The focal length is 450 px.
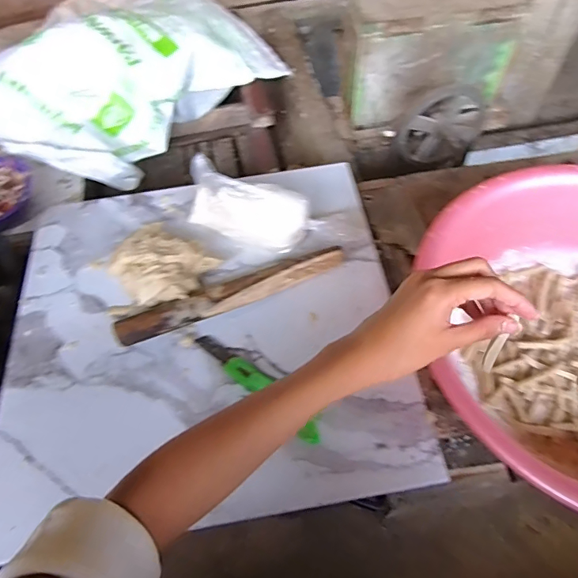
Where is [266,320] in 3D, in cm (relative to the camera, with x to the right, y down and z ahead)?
(-2.8, 4.0, 58.5)

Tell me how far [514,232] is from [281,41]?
105.1 centimetres

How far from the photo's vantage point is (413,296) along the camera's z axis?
0.31 metres

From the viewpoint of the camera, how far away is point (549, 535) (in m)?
1.16

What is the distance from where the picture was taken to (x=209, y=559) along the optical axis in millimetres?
1180

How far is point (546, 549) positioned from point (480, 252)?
99.1cm

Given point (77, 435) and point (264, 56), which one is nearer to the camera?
point (77, 435)

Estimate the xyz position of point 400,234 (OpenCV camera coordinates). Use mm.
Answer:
(164, -80, 663)

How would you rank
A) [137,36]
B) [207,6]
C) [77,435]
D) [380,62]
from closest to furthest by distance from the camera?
1. [77,435]
2. [380,62]
3. [137,36]
4. [207,6]

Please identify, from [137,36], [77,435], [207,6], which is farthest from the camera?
[207,6]

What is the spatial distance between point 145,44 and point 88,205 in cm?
52.6

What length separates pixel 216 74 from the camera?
3.533ft

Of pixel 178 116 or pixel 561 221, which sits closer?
pixel 561 221

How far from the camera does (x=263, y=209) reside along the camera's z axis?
1.975ft

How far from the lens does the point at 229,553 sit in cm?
119.9

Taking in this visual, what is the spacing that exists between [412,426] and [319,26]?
146.5cm

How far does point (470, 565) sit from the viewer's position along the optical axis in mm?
1188

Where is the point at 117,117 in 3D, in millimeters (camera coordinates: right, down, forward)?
(-405, -406, 1077)

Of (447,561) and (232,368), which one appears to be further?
(447,561)

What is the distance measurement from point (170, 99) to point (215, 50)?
0.15 m

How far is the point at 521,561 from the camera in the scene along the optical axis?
118.0 centimetres

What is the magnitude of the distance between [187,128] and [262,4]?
0.66 metres

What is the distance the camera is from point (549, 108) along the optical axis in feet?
6.80
